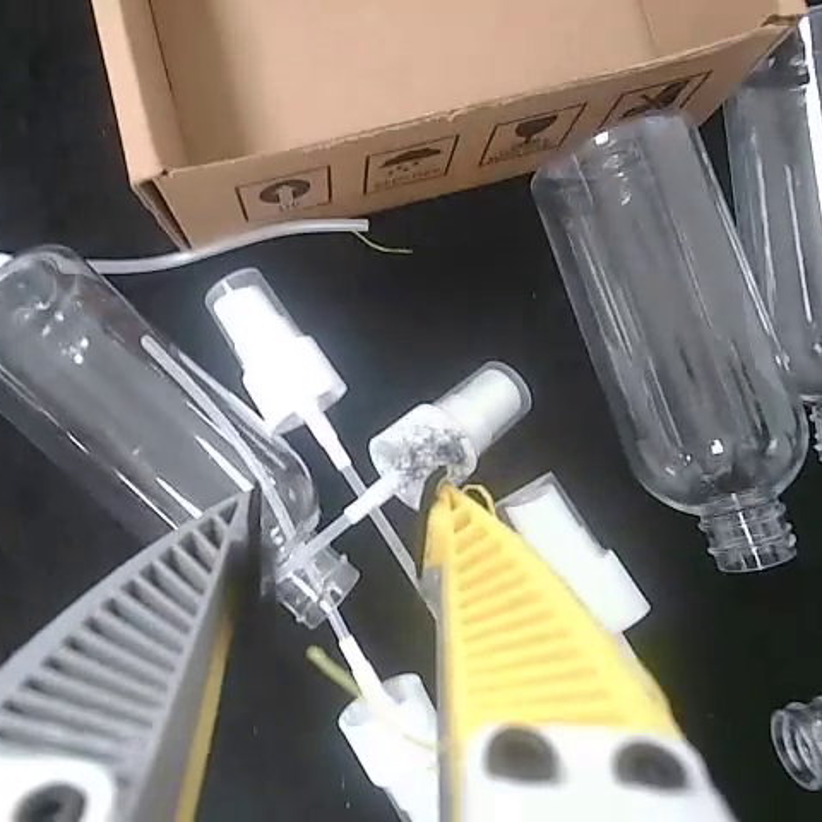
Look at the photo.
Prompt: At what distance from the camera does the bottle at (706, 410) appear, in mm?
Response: From where the picture was taken, the bottle at (706, 410) is about 189 mm away.

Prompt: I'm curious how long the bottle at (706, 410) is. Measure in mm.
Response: Lengthwise, the bottle at (706, 410) comes in at around 116 mm.

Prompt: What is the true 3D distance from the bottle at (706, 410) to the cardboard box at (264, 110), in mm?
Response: The Euclidean distance from the bottle at (706, 410) to the cardboard box at (264, 110) measures 157 mm.

